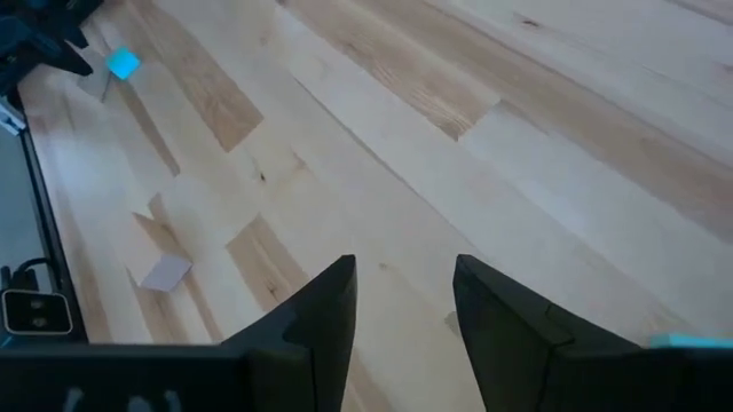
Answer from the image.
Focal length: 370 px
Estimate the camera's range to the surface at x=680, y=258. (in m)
0.186 m.
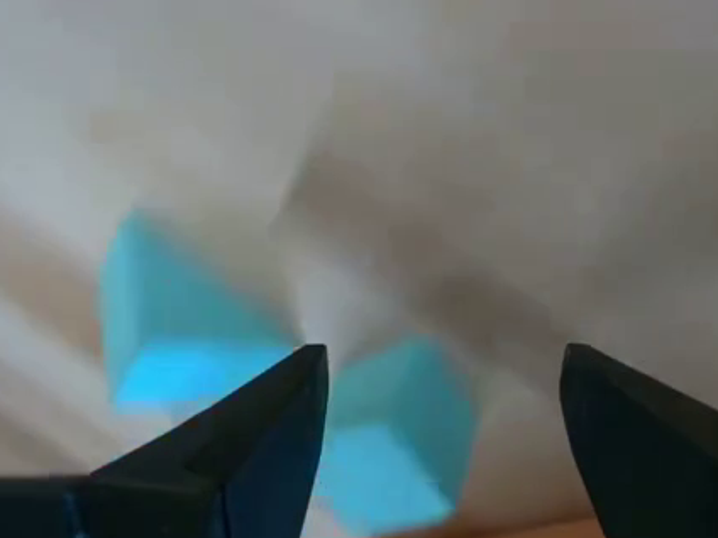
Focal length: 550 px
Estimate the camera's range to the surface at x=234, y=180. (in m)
0.128 m.
